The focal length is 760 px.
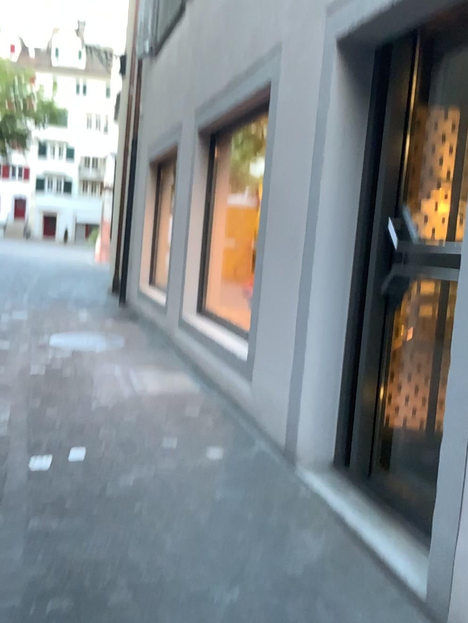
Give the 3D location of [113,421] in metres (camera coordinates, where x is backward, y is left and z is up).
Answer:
(-4.44, 0.70, -0.64)

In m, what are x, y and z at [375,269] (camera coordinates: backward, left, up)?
(-3.51, -0.66, 0.20)

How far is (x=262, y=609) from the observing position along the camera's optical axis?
2435 mm

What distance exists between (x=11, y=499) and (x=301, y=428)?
1396 millimetres

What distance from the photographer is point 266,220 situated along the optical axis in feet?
14.3

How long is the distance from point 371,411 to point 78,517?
4.91ft

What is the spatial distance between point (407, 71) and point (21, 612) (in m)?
2.67

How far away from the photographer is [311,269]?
12.4ft

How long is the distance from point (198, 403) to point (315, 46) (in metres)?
2.38

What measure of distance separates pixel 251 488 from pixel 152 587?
1022 millimetres

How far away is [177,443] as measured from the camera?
4.11 meters

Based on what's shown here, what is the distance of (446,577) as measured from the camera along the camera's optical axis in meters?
2.30

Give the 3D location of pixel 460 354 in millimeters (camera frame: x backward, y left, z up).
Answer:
(-2307, -687, -130)

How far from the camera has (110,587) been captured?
252 centimetres

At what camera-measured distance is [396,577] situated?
2636 mm

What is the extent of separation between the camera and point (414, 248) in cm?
346

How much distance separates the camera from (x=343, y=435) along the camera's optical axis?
363 cm

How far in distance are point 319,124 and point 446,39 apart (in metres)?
0.72
